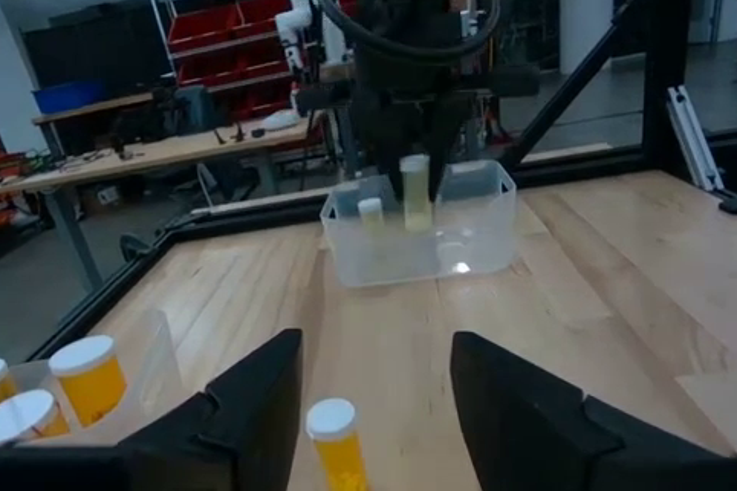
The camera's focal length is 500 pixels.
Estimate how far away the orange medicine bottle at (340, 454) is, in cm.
25.6
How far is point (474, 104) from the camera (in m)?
0.381
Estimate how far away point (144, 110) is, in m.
3.154
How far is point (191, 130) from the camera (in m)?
3.266
